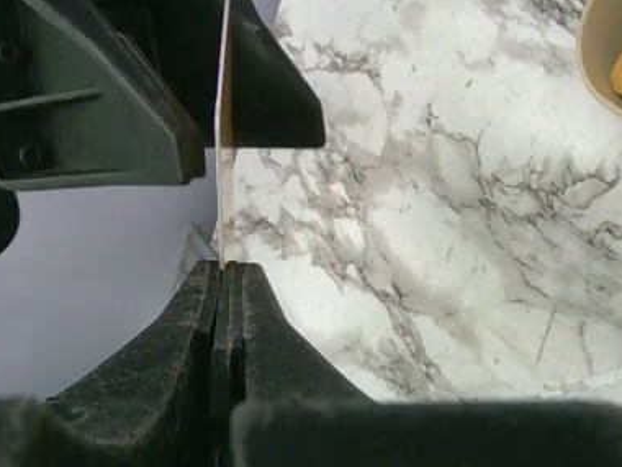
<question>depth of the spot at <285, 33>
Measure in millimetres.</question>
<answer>638</answer>
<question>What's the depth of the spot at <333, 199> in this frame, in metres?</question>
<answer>0.550</answer>
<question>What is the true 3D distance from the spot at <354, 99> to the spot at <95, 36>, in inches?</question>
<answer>15.1</answer>
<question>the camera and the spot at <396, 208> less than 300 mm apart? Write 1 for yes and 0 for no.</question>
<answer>0</answer>
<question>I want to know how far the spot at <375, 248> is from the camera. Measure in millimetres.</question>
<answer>500</answer>
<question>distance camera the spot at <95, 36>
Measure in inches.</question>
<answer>6.5</answer>
